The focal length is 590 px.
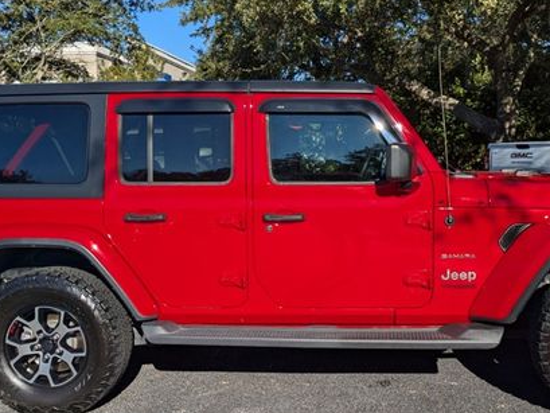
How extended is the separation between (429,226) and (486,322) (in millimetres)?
640

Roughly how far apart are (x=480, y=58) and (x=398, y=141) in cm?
1177

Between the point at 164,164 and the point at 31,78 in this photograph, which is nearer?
the point at 164,164

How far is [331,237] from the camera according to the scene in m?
3.41

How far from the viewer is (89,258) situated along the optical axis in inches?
138

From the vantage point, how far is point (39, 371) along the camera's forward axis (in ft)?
11.8

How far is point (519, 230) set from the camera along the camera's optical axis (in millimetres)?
3326

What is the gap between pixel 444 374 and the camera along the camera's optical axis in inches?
156

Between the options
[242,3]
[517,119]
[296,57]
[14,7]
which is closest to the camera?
[242,3]

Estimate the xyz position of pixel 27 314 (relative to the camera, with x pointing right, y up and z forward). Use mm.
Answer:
(-1452, -635, 3598)

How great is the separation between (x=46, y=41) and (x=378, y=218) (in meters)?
22.1

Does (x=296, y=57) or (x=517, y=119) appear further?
(x=517, y=119)

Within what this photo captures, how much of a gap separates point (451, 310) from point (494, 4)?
729cm

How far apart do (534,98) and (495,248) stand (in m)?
16.4

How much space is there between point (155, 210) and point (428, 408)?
2.00 meters

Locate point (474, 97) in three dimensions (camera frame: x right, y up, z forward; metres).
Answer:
(6.10, 3.34, 17.85)

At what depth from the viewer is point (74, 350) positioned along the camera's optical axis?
141 inches

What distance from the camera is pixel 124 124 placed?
360cm

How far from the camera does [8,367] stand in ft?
11.8

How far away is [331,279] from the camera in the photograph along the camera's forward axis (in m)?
3.45

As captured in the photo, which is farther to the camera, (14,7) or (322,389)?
(14,7)

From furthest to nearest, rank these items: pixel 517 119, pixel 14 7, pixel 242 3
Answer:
pixel 14 7 > pixel 517 119 > pixel 242 3

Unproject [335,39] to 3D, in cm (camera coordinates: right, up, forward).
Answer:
(128, 349, 1242)
